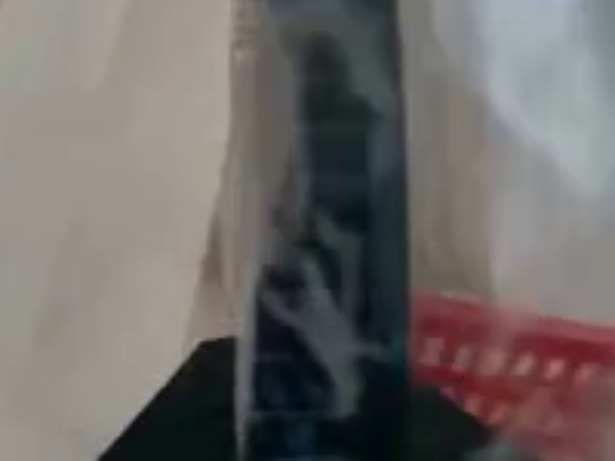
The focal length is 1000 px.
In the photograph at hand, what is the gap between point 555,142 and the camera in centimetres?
31.2

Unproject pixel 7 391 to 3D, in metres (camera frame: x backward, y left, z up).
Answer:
(-0.272, 0.084, -0.045)

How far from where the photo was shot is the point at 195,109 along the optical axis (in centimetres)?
31.3

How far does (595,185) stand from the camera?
1.004 ft

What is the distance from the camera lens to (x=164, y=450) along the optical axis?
0.251 feet

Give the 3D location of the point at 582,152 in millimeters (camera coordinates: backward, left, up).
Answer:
(-310, -82, 24)

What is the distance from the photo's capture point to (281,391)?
7.7 cm

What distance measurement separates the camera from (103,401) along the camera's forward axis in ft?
0.893

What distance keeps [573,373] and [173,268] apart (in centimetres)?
11.4

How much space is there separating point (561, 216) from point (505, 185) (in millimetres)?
18

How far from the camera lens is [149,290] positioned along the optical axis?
0.287 meters

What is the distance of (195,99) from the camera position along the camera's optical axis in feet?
1.033

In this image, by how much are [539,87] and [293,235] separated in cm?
25.9

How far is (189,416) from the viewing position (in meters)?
0.084

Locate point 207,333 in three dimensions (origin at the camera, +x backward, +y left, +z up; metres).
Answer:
(-0.282, 0.029, -0.029)
